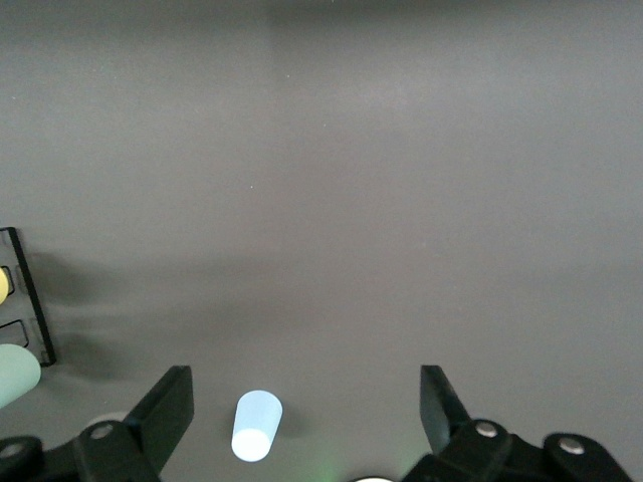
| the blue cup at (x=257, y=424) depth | 22.8 inches. |
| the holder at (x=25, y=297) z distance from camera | 23.4 inches. |
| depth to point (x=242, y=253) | 22.9 inches. |
